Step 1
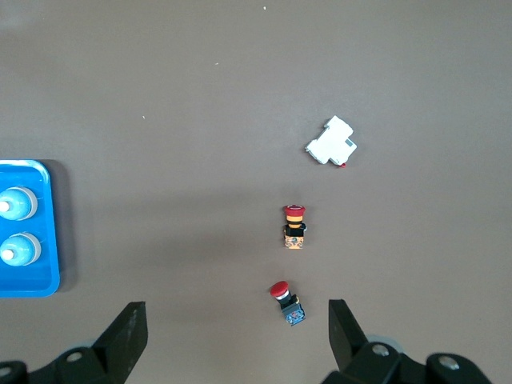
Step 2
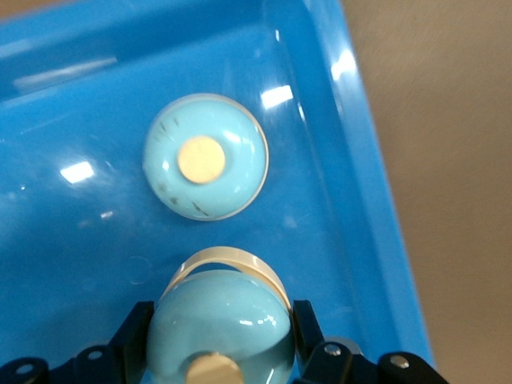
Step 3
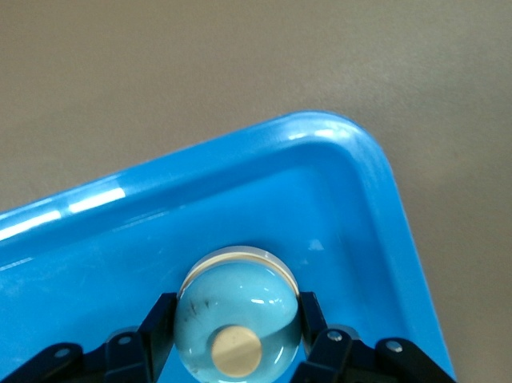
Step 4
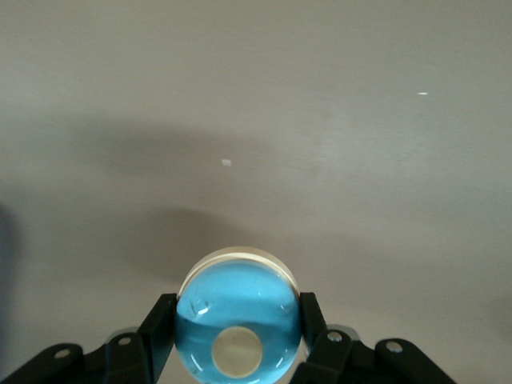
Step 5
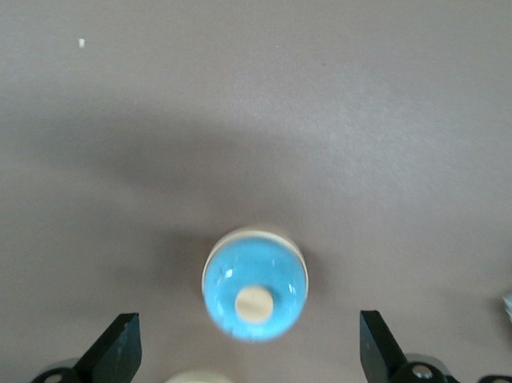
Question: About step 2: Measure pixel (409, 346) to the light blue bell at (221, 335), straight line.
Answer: ~10.8 cm.

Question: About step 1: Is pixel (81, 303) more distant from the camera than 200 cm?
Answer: No.

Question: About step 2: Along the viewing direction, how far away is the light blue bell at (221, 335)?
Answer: ~12.0 cm.

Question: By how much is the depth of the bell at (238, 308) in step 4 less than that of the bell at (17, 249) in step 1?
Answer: 44.7 cm.

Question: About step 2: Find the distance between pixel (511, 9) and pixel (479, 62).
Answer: ~3.2 cm.

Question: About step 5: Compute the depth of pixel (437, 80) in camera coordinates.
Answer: ~21.5 cm.

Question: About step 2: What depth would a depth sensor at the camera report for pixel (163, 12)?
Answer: ~15.6 cm.

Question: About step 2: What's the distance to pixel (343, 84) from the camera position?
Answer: ~16.0 cm.

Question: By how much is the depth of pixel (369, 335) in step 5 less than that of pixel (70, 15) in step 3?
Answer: 3.1 cm.

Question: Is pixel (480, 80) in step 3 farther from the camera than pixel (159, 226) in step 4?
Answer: No.

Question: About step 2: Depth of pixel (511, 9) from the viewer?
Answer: ~19.3 cm.

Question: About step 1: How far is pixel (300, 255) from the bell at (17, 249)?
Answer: ~53.3 cm.

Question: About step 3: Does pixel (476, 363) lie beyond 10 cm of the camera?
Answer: Yes.

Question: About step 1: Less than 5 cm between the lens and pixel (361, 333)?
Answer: No.

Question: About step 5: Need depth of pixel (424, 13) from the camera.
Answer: ~21.0 cm.

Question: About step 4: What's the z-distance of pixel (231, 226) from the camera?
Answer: ~26.1 cm.

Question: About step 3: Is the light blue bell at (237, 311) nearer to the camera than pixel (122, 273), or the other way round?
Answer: The light blue bell at (237, 311).

